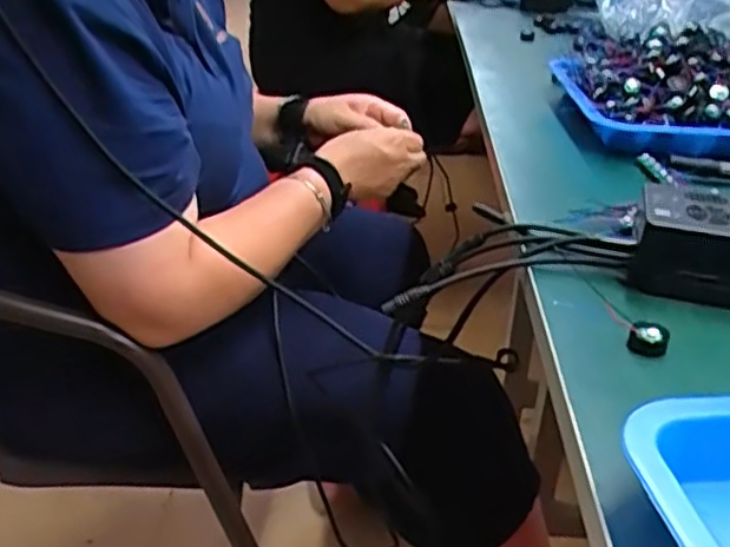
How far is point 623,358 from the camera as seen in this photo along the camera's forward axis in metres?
0.44

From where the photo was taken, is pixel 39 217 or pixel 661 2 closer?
pixel 39 217

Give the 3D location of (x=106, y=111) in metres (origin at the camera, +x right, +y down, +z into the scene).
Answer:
(-0.185, -0.116, 0.569)

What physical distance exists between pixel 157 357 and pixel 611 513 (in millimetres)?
514

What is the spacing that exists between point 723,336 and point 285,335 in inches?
17.08

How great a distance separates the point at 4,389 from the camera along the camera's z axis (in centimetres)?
78.5

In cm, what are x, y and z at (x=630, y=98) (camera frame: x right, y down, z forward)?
(25.1, -16.6, 75.2)

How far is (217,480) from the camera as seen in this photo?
0.85m

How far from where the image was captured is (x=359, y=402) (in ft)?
2.30

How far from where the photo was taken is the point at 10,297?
0.70m

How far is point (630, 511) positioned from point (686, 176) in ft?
1.34

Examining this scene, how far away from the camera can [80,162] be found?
613mm

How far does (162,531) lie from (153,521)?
22 millimetres

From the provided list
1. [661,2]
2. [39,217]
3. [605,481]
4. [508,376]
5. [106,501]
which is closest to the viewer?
[605,481]

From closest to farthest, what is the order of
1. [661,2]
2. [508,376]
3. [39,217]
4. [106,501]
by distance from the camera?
[39,217] → [508,376] → [661,2] → [106,501]

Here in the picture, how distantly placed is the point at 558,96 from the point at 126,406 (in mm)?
590

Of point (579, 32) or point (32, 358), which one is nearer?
point (32, 358)

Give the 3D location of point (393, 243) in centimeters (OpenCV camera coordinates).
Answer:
(4.4, -4.7, 124.3)

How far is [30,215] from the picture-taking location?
0.69 m

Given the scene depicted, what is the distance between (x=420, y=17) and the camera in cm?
218.4

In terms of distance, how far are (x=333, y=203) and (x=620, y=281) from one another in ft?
1.21

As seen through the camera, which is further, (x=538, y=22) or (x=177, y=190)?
(x=538, y=22)

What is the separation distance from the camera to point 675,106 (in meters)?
0.73
